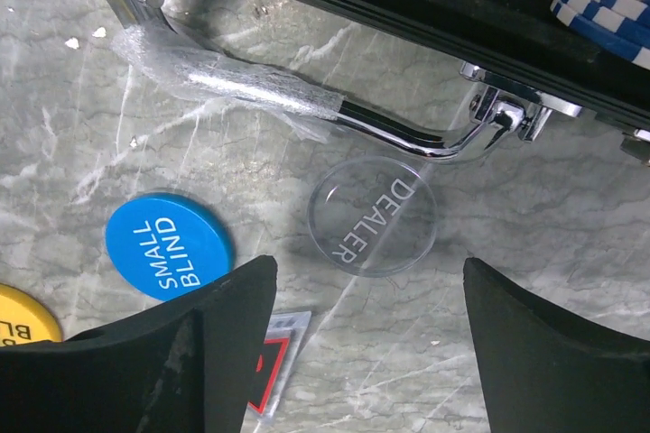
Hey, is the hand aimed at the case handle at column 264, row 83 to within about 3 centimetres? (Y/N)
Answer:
N
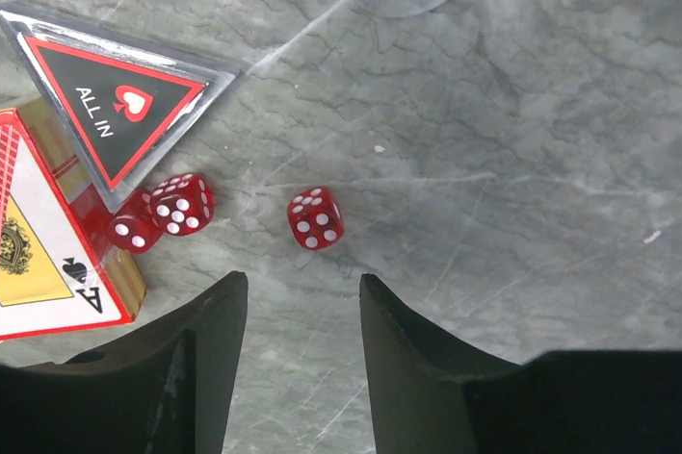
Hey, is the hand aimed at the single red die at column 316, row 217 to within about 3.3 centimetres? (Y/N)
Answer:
Y
